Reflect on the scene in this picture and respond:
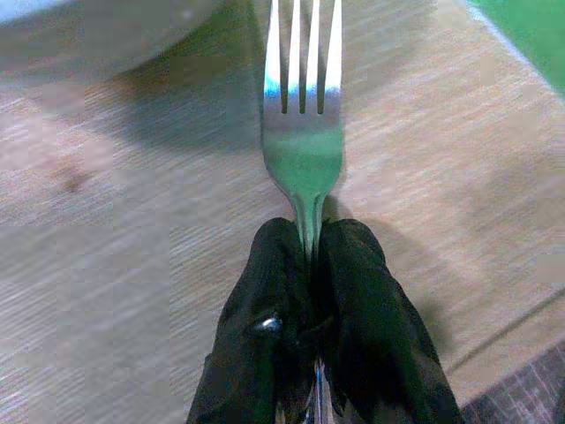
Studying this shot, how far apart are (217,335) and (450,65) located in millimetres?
110

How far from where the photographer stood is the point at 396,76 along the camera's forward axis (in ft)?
0.380

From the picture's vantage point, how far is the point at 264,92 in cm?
11.0

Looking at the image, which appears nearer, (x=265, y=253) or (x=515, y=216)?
(x=265, y=253)

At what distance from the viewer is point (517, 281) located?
10.1 cm

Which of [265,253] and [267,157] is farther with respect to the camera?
[267,157]

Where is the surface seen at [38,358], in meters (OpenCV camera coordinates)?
(-0.066, 0.040, 0.095)

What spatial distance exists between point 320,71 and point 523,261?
3.25 inches

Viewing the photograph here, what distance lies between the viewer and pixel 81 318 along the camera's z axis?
97mm

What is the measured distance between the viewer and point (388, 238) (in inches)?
4.07

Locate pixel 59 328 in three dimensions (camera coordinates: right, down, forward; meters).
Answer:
(-0.061, 0.033, 0.096)

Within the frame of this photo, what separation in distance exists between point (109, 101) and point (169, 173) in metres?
0.031

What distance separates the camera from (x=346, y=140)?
4.33 inches

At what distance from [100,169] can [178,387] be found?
0.066m

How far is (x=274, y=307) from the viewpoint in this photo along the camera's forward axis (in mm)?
65

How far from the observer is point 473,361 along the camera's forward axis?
0.096 metres

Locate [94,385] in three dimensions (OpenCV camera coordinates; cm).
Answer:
(-5.0, 4.7, 9.3)

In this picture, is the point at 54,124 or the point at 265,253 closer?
the point at 265,253

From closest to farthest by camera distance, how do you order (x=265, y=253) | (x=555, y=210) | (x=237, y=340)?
(x=237, y=340) < (x=265, y=253) < (x=555, y=210)

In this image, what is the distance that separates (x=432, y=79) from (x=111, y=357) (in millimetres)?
127

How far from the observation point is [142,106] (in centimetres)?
11.0

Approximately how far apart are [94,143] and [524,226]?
131 millimetres

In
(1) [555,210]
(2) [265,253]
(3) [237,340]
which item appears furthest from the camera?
(1) [555,210]
